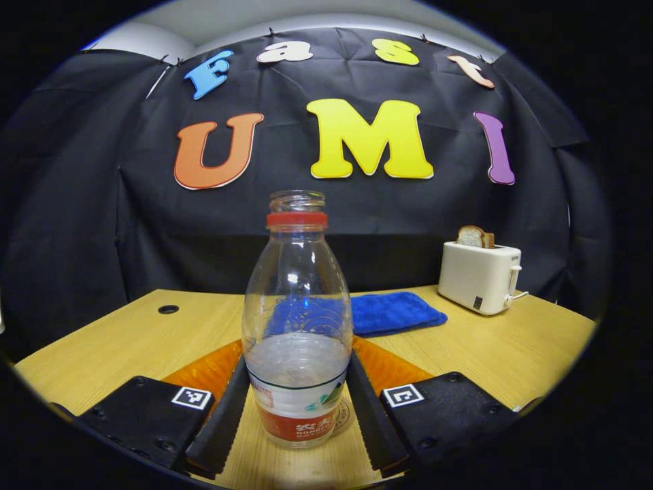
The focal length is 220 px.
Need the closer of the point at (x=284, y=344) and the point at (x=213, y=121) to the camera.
point at (x=284, y=344)
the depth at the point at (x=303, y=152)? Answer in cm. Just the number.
51.0
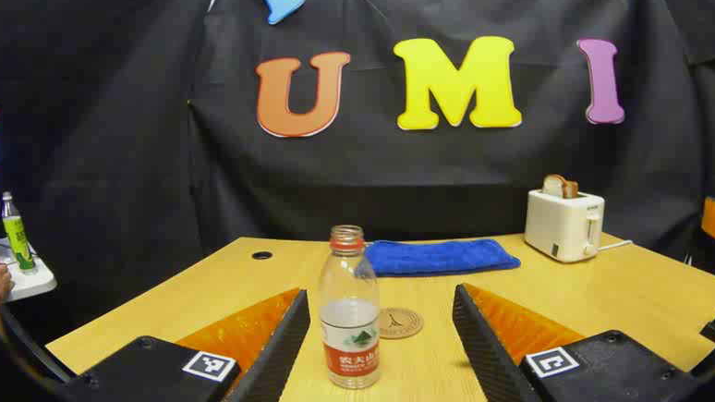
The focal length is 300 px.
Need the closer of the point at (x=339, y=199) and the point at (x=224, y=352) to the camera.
point at (x=224, y=352)
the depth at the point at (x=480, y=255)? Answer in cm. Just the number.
58.8
